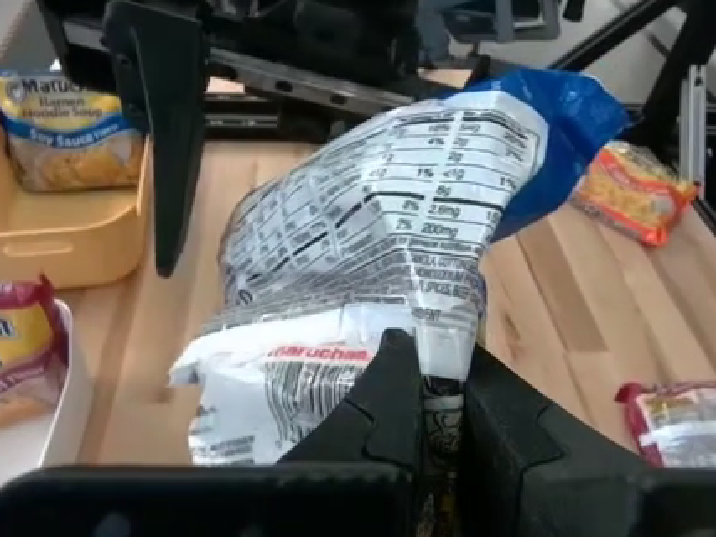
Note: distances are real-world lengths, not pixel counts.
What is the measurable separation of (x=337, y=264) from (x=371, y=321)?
0.053 ft

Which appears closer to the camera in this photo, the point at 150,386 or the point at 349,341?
the point at 349,341

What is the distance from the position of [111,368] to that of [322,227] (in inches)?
14.23

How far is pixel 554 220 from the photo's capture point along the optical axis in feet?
1.886

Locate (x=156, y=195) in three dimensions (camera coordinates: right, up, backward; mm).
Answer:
(-60, 22, -165)

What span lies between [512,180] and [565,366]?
0.387 metres

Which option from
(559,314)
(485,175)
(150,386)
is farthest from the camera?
(559,314)

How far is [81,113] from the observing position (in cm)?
51.7

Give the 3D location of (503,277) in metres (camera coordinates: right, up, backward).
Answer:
(0.140, -0.009, -0.514)

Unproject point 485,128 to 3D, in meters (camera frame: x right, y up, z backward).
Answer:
(0.026, 0.028, -0.107)

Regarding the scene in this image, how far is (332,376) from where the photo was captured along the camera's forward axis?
0.366 feet

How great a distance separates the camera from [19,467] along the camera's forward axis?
1.206 feet

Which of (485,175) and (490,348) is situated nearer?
(485,175)

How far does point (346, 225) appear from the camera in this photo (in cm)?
11.8

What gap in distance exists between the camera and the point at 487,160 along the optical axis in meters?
0.104

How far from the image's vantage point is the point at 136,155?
53.9cm

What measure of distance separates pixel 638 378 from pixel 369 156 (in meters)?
0.414

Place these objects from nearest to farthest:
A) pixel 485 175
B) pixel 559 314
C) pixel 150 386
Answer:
1. pixel 485 175
2. pixel 150 386
3. pixel 559 314

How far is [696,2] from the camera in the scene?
550mm

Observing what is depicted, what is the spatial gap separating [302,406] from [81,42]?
0.525 feet

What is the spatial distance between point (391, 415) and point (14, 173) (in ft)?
1.915

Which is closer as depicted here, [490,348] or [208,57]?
[208,57]

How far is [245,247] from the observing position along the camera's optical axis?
141 millimetres
